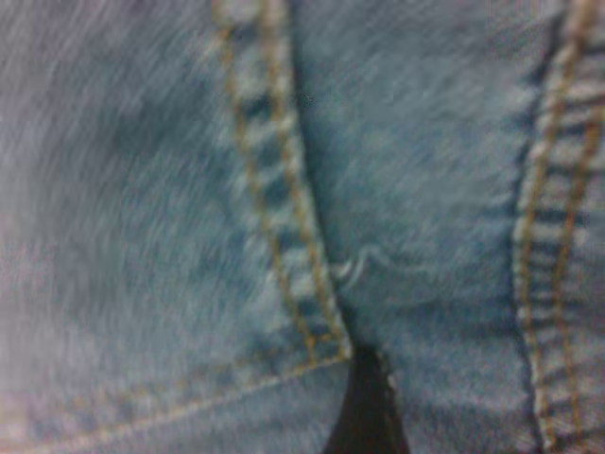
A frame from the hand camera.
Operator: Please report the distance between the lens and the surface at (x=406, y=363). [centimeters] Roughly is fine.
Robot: 11 cm
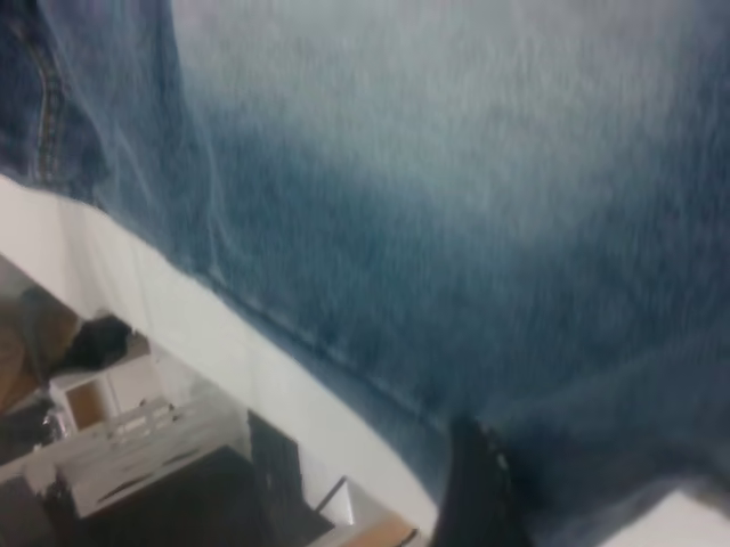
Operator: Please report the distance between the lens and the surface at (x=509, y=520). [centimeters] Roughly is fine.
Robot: 9 cm
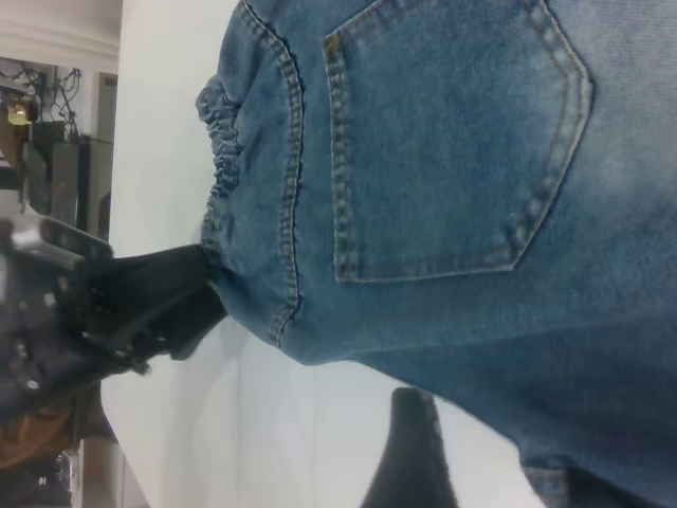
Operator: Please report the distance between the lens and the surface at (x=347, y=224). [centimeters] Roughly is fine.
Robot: 26 cm
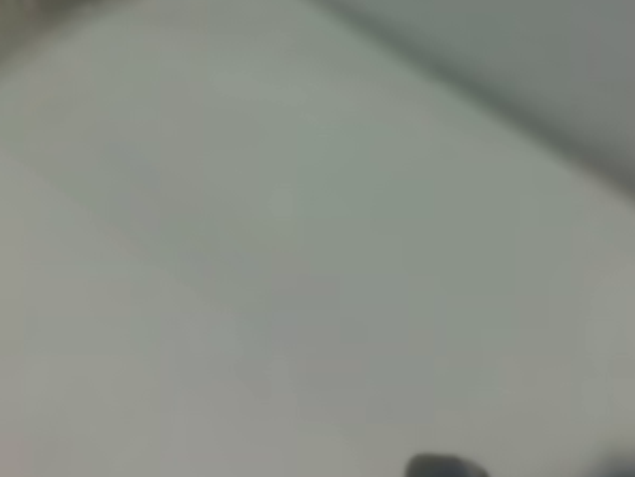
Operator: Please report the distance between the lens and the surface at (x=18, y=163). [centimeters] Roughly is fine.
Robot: 91 cm
